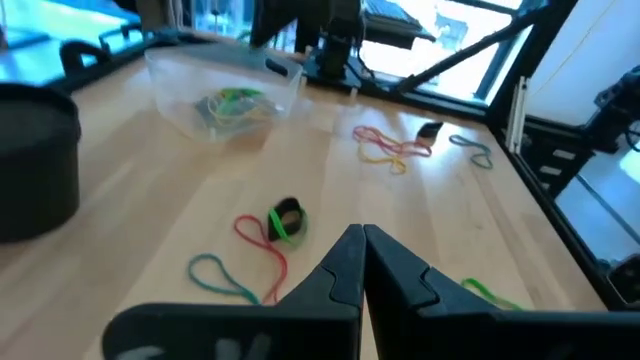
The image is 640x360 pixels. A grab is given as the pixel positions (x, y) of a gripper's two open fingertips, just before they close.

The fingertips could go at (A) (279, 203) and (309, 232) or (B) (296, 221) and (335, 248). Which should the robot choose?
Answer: A

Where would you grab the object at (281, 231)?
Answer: [[258, 240], [309, 203]]

